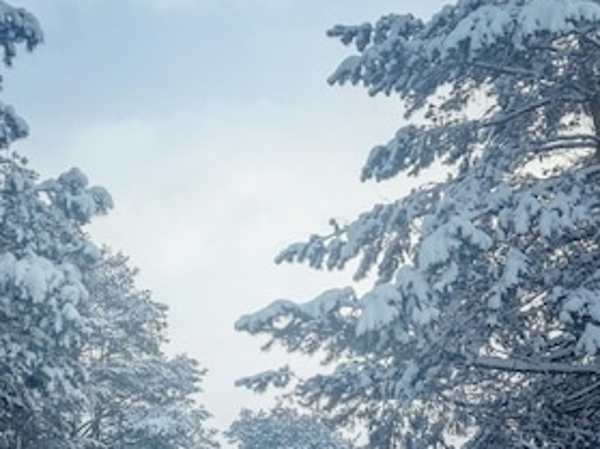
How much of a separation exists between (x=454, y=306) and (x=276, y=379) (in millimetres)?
2656

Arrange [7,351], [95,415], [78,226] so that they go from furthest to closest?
[95,415] → [78,226] → [7,351]

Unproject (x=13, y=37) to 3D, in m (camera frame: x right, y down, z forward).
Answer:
(-3.21, -2.08, 7.23)

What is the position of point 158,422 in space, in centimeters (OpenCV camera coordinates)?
(-514, 712, 2300)

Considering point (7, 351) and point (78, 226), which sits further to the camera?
point (78, 226)

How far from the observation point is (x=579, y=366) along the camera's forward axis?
7.69m

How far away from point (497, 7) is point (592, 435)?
4.83 metres

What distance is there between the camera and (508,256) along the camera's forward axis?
741 cm

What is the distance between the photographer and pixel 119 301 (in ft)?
85.3

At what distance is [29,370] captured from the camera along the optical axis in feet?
22.3

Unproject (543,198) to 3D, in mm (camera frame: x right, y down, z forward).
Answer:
(2751, -270, 7990)

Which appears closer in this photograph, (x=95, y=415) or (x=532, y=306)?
(x=532, y=306)

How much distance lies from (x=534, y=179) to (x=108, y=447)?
67.6ft

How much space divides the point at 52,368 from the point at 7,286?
1.36m

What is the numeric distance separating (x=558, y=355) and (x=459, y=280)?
1.96 meters

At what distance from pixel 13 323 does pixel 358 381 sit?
13.7 ft

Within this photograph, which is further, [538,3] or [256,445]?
[256,445]

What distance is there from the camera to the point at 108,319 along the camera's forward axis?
77.4 feet

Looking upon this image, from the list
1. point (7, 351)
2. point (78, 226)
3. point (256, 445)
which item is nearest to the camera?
point (7, 351)

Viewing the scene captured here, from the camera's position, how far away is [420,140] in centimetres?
950

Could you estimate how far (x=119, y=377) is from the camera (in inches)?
952

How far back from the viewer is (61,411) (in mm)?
11320

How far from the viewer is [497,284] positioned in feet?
23.7
